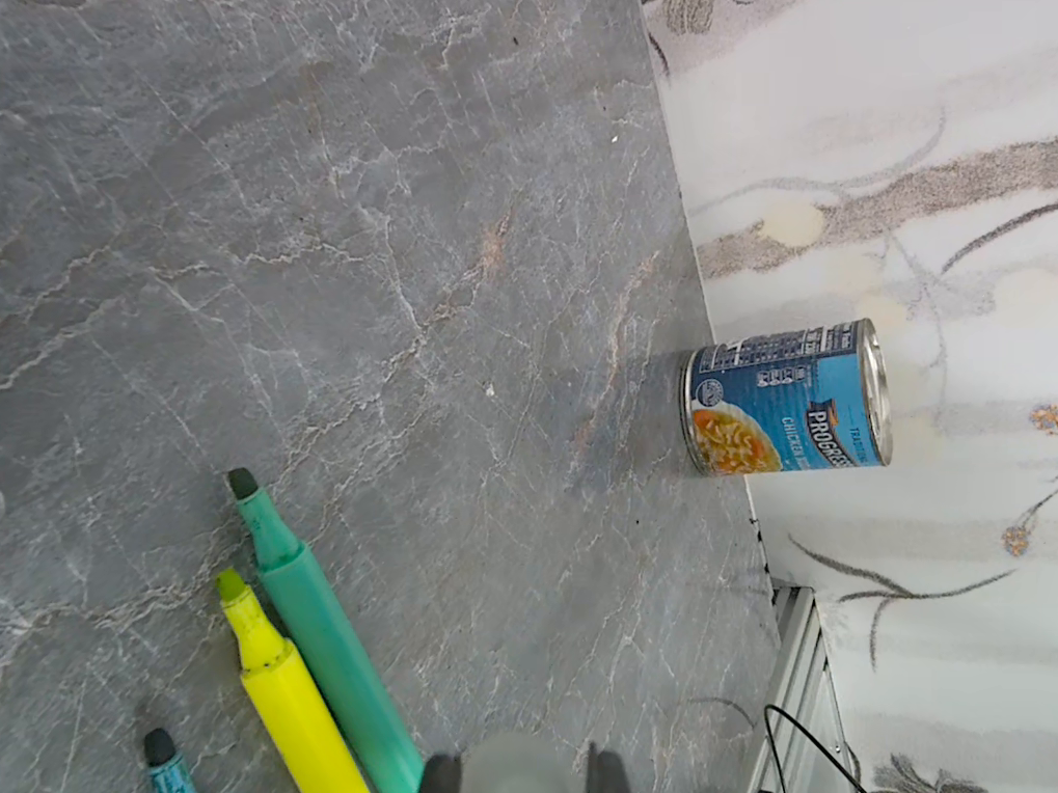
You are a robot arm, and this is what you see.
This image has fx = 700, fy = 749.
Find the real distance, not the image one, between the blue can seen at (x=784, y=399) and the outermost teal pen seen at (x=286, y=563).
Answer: About 316 millimeters
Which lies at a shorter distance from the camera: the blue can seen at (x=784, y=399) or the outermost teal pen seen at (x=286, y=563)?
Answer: The outermost teal pen
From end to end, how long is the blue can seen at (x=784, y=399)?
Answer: About 113 millimeters
